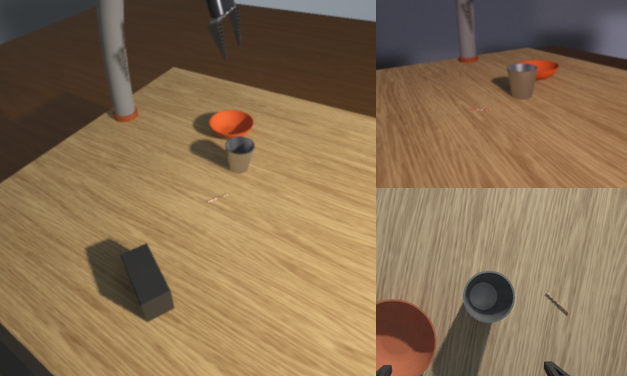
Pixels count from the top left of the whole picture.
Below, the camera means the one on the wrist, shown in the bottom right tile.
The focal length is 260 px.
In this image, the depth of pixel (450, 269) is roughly 47.3 centimeters.
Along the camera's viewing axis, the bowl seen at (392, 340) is 44.4 centimeters out.
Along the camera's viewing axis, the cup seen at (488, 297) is 47.9 centimeters out.
